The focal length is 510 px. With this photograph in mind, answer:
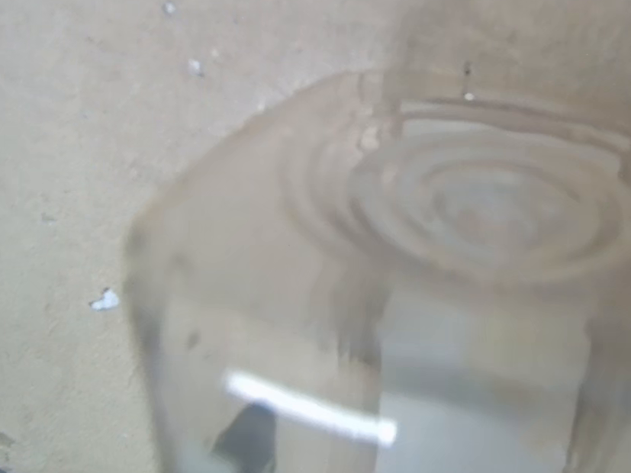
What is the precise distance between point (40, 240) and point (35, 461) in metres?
0.080

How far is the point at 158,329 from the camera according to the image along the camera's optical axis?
142mm

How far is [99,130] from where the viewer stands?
0.406 feet

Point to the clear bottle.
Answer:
(474, 342)

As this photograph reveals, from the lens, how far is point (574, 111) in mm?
74

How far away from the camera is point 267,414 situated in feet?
0.462

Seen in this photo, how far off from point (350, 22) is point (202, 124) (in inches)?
1.51

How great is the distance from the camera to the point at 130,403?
0.163 m

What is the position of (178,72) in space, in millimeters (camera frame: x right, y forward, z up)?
(-25, 108, 30)

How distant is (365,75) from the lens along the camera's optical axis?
0.294ft

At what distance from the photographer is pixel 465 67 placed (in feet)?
0.264

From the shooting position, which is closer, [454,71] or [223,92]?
[454,71]

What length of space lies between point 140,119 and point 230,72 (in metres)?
0.025

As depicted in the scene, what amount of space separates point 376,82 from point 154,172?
0.055 m

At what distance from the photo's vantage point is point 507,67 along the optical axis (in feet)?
0.253

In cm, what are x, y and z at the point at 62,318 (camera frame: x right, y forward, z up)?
(-6.0, 15.8, -1.8)
